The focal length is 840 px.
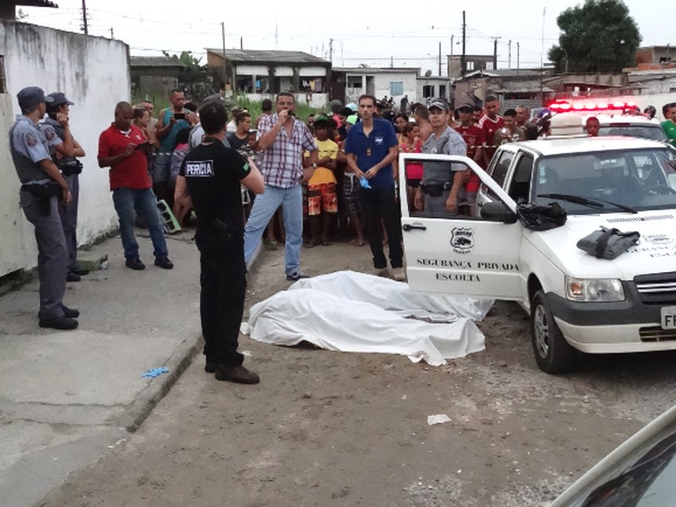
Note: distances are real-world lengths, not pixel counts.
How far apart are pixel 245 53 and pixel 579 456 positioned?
69.3 meters

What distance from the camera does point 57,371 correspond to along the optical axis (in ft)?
20.1

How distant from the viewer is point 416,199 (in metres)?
7.99

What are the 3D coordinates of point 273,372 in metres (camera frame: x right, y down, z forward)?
(-0.49, 0.91, 6.42)

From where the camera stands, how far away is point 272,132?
8586 mm

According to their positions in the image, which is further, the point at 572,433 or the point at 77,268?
the point at 77,268

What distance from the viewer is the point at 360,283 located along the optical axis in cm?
799

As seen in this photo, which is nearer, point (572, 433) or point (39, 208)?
point (572, 433)

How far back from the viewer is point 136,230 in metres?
12.2

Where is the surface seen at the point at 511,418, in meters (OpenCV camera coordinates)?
(1.12, 1.06, 5.38)

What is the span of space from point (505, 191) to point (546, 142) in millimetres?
677

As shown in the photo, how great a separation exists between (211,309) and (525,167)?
308 cm

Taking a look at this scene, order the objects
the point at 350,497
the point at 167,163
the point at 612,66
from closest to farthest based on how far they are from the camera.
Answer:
the point at 350,497, the point at 167,163, the point at 612,66

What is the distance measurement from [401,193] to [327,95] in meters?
56.9

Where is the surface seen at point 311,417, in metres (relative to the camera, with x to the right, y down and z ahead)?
(-0.17, 1.07, 5.49)

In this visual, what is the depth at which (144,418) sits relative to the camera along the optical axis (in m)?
5.49

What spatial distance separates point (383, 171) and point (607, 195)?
3.10 meters

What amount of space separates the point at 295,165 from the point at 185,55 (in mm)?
43632

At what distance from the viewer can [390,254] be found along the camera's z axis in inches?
370

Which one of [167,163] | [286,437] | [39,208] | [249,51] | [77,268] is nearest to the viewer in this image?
[286,437]

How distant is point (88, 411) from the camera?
540cm

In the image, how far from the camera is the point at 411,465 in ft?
15.4

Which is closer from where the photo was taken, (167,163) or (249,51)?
(167,163)
